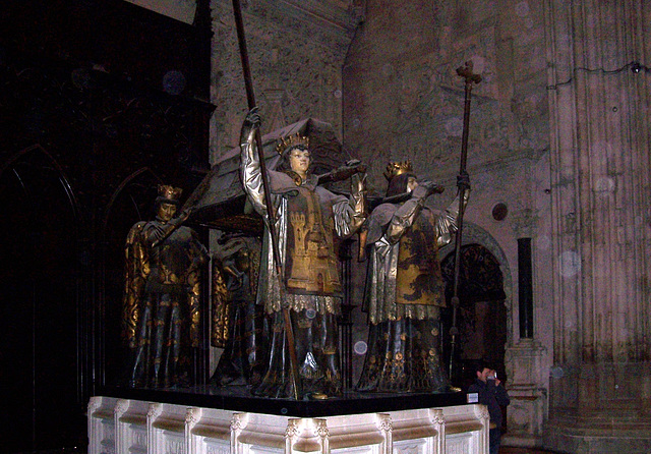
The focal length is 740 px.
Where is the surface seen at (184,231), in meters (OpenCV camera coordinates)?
(-1.35, 0.04, 7.09)

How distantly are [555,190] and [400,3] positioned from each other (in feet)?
15.7

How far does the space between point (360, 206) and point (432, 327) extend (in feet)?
4.20

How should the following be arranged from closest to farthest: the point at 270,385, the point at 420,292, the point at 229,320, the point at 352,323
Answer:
the point at 270,385 → the point at 420,292 → the point at 229,320 → the point at 352,323

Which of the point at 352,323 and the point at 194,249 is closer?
the point at 194,249

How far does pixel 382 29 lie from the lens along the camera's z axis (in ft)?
42.8

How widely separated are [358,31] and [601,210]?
6195 millimetres

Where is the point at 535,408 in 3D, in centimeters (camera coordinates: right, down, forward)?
(269, 232, 948)

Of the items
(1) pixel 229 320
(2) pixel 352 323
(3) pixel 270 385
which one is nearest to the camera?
(3) pixel 270 385

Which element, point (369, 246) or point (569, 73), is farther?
point (569, 73)

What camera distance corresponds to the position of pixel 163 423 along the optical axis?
18.5 feet

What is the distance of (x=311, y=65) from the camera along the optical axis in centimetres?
1305

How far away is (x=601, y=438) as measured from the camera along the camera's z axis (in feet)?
27.9

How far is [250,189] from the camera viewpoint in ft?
17.5

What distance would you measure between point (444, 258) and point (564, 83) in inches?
125

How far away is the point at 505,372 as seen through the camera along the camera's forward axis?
10.6 meters

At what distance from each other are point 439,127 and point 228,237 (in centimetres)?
485

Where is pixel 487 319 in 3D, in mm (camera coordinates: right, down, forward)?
(2530, 1436, 11555)

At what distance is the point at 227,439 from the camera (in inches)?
195

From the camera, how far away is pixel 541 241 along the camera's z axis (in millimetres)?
9891

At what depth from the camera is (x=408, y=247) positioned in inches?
244

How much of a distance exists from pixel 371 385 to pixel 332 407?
1.49 m

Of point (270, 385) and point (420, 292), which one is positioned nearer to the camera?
point (270, 385)
